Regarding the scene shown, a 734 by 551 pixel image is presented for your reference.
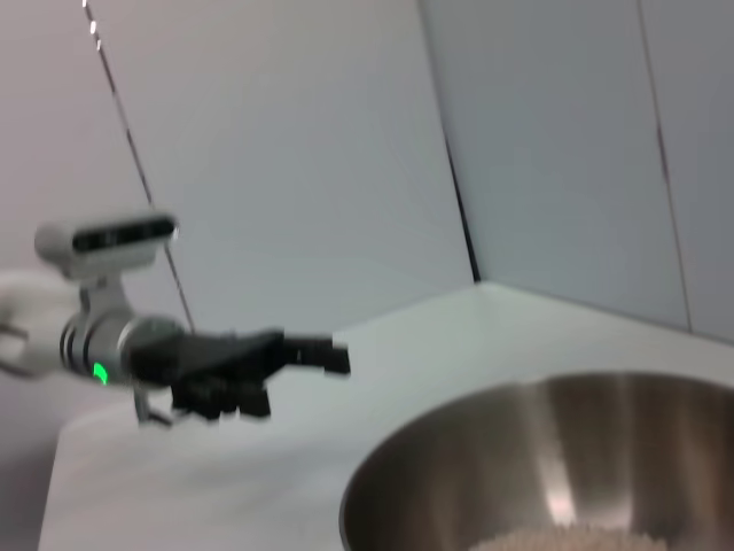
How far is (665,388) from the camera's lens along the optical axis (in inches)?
15.38

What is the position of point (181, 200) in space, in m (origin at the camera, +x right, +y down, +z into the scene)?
(-0.238, -0.095, 0.861)

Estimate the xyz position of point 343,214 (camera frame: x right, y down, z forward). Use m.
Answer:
(-0.043, -0.086, 0.943)

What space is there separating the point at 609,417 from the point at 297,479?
10.68 inches

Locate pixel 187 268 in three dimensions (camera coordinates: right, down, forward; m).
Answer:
(-0.236, -0.012, 0.878)

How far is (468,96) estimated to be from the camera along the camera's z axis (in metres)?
0.902

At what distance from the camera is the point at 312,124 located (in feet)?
2.974

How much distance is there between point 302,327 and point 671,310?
0.472m

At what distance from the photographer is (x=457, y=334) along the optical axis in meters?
0.833

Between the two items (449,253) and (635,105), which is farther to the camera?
(449,253)

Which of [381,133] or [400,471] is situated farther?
[381,133]

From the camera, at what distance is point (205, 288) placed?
2.923ft

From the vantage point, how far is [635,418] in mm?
400

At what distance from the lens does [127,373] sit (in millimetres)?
494

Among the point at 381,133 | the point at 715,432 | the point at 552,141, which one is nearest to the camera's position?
the point at 715,432

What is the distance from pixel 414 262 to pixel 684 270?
41.5 cm

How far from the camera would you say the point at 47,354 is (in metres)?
0.526

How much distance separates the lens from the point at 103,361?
500 millimetres

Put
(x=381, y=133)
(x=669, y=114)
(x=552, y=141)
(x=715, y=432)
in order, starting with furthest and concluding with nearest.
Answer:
(x=381, y=133)
(x=552, y=141)
(x=669, y=114)
(x=715, y=432)

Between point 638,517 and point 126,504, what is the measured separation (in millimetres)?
417

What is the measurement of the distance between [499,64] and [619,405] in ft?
1.711

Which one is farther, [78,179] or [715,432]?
[78,179]

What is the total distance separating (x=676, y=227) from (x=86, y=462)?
61.8 centimetres
